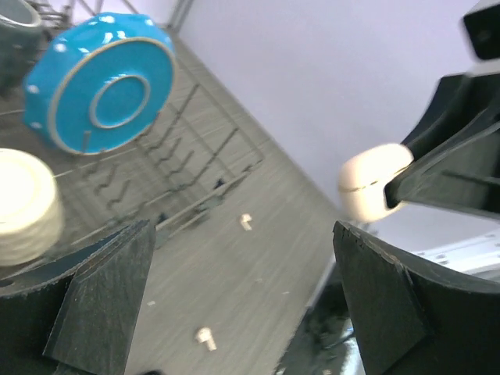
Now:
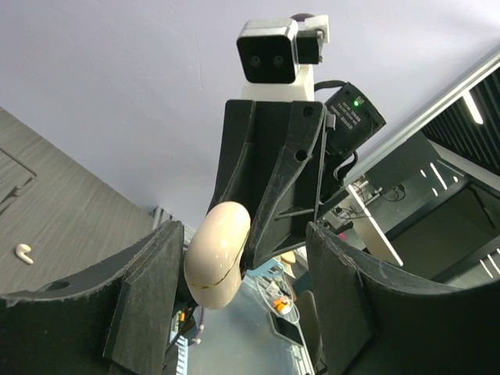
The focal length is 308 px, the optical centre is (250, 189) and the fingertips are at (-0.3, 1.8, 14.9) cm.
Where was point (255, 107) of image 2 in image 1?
[470, 81]
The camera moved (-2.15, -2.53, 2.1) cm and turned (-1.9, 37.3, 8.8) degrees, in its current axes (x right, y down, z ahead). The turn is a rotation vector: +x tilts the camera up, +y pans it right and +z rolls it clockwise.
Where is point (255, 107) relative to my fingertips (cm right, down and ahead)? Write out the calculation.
Match in image 1: (470, 81)
Lens distortion: too large to triangulate
Estimated depth ≈ 22.9 cm
Right of the camera = (x − centre x) × depth ÷ focal length = (255 − 250) × 22.9 ÷ 308 = 0.4 cm
Down from the camera = (y − centre y) × depth ÷ focal length = (107 − 189) × 22.9 ÷ 308 = -6.1 cm
Offset = (right, down, depth) − fingertips = (0.4, -6.1, 22.9) − (-0.3, 1.8, 14.9) = (0.7, -7.9, 8.0) cm
Is that point where the fingertips would close? no
